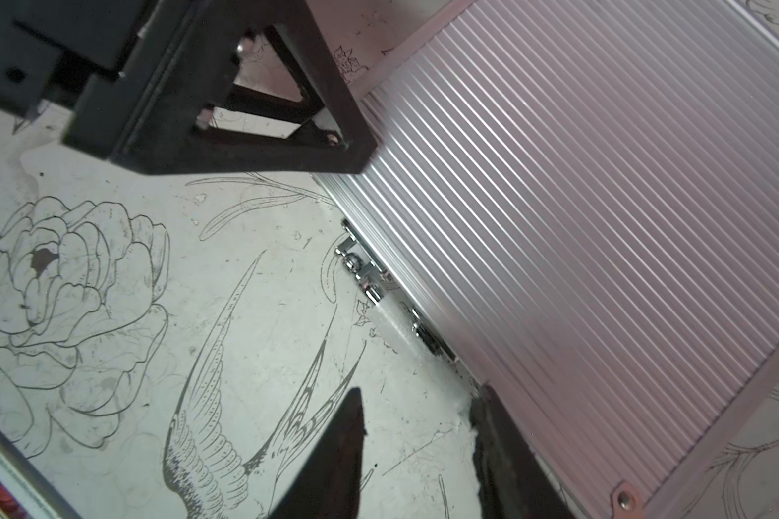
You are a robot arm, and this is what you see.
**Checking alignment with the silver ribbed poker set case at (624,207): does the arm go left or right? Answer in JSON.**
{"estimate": "right"}

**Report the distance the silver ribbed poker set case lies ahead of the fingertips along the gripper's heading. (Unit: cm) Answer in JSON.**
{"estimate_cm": 7.1}

